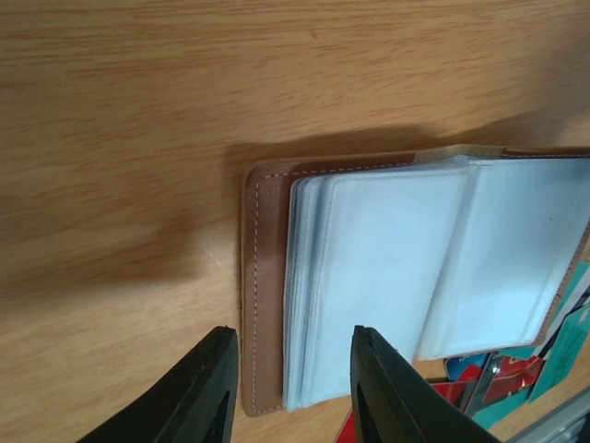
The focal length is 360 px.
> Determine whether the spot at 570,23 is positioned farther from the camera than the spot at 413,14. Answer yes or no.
yes
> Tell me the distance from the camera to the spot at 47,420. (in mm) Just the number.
107
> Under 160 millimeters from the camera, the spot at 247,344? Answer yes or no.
yes
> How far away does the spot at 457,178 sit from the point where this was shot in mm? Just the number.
118
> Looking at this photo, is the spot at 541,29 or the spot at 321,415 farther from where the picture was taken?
spot at 321,415
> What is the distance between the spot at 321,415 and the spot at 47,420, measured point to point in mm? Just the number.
109
